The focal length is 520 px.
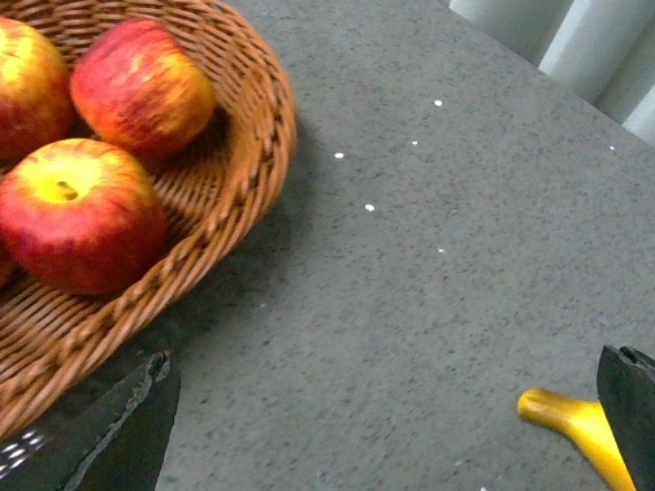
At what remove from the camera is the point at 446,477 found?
0.801 feet

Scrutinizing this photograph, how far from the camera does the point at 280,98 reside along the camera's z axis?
27.5 cm

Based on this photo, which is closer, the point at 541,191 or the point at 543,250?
the point at 543,250

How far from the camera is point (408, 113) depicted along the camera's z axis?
375mm

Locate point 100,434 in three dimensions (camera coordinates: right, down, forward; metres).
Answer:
(-0.033, 0.028, 0.075)

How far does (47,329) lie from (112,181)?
0.086m

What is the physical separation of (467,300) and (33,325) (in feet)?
0.752

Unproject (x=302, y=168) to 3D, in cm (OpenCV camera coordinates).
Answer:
(-1.6, -5.0, 33.7)

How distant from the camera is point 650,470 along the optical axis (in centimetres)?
8.7

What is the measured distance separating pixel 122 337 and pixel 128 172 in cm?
7.7

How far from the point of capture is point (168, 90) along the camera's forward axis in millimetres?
261

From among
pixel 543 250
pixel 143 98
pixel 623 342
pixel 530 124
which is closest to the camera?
pixel 143 98

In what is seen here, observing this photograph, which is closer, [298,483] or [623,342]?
[298,483]

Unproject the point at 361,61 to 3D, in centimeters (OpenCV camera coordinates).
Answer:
(2.7, -14.3, 40.0)

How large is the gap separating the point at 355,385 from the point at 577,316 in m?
0.139

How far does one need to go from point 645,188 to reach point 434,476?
256 mm

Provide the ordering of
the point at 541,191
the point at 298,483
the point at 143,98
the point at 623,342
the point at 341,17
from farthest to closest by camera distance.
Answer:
the point at 341,17, the point at 541,191, the point at 623,342, the point at 143,98, the point at 298,483

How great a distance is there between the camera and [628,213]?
34.6 cm

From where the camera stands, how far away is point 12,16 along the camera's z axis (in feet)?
1.014

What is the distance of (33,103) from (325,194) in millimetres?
168

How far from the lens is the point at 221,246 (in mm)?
223

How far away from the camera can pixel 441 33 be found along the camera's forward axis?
16.95 inches

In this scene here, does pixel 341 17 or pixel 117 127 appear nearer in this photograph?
pixel 117 127
